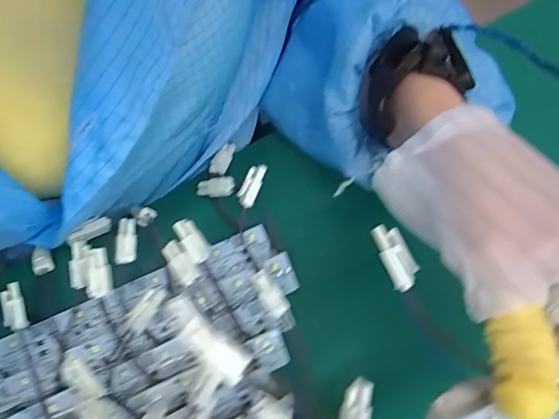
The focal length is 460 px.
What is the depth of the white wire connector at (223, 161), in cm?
32.6
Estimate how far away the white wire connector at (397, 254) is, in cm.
19.2
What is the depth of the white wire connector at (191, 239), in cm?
25.9
